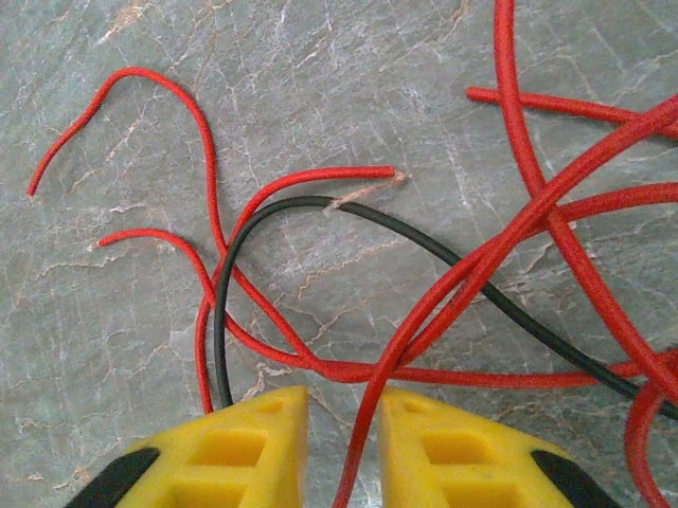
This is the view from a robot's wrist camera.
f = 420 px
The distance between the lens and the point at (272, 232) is 14 cm.
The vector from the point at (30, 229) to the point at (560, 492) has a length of 25 cm.
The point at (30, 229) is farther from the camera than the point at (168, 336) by 5 cm.
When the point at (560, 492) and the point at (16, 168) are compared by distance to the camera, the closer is the point at (560, 492).
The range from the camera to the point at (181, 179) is 16 cm.
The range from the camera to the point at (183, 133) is 16 cm.
